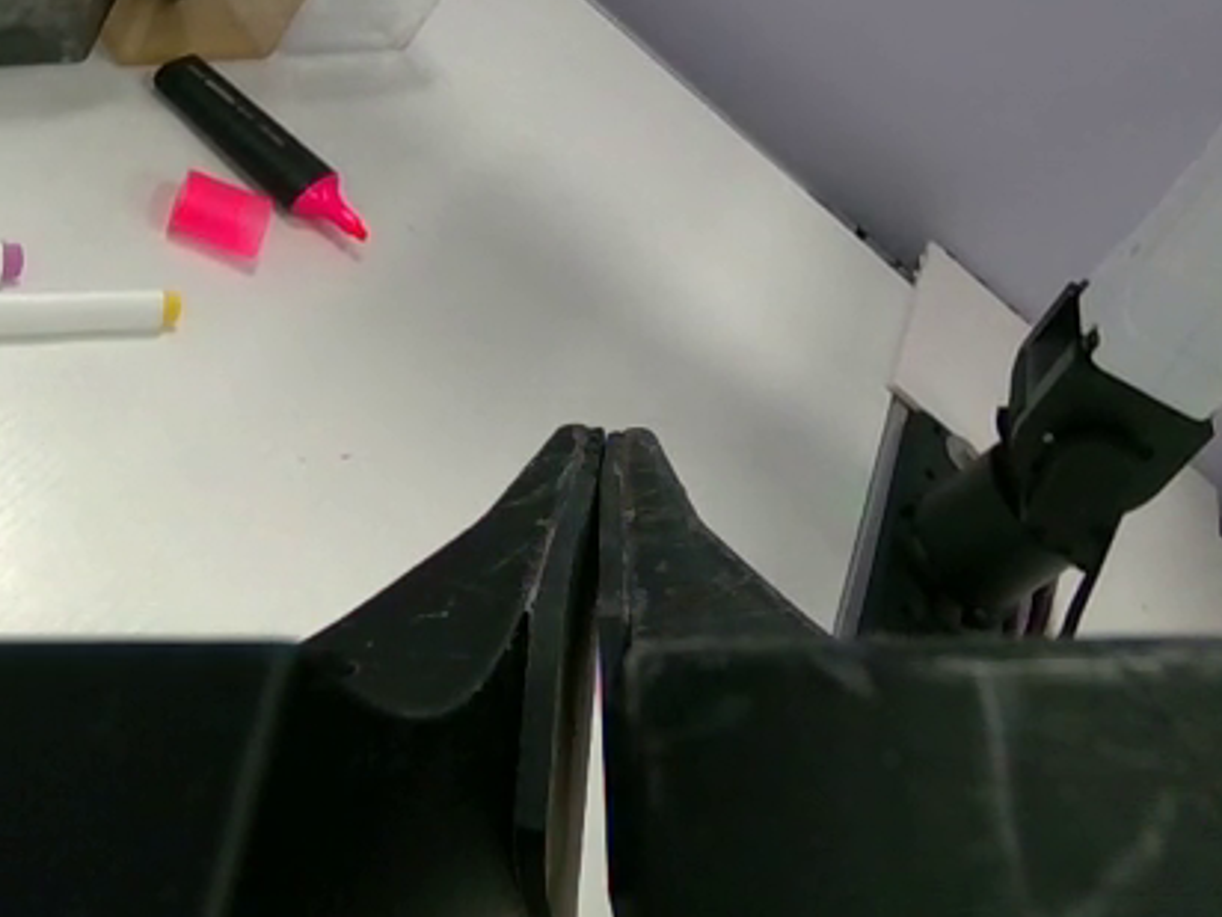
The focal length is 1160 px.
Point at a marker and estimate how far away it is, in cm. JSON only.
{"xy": [218, 111], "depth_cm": 43.2}
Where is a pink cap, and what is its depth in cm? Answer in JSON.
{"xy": [218, 215], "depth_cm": 40.1}
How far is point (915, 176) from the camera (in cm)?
76.2
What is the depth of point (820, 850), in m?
0.030
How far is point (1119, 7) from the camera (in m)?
0.676
